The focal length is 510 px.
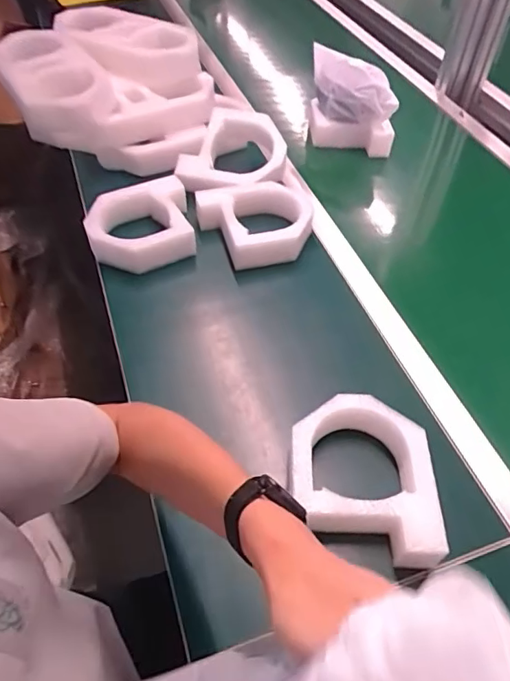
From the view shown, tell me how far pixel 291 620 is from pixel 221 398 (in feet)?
1.27

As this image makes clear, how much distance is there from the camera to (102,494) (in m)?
1.16

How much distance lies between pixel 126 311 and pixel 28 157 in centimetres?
49.2

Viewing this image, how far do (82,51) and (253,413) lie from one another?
24.25 inches

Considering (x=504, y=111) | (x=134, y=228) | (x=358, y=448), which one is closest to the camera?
(x=358, y=448)

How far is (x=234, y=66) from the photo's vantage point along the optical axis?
1484 mm

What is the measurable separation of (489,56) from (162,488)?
1143 millimetres

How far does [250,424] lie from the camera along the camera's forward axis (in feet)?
1.98

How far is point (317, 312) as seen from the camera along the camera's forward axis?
710 mm

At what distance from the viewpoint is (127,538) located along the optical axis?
3.851ft

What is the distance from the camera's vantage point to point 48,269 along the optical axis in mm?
1186

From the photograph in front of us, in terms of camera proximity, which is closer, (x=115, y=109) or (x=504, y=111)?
(x=115, y=109)

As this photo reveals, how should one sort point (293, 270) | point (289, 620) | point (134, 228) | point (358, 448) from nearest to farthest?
point (289, 620), point (358, 448), point (293, 270), point (134, 228)

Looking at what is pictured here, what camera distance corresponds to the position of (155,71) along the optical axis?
87.0cm

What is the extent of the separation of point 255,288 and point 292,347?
0.326ft

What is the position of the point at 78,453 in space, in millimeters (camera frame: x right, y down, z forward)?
(-131, 84, 379)

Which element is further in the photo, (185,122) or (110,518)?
(110,518)

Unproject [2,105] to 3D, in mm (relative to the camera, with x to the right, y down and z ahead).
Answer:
(-453, -421, 918)

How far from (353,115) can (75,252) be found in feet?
2.13

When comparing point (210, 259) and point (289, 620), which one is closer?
point (289, 620)

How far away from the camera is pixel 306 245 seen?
77.5 centimetres

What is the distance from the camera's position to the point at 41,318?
105.1 cm

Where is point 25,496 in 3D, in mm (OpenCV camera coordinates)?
(-164, 111, 365)
